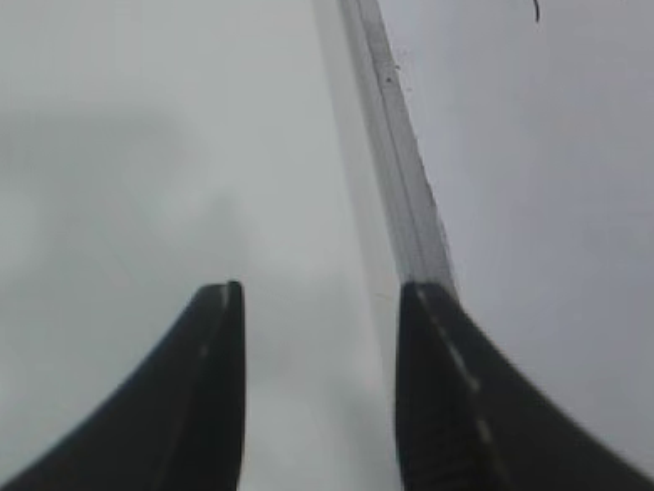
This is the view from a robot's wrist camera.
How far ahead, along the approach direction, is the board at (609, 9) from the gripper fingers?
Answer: Approx. 367 millimeters
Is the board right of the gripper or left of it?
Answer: Right
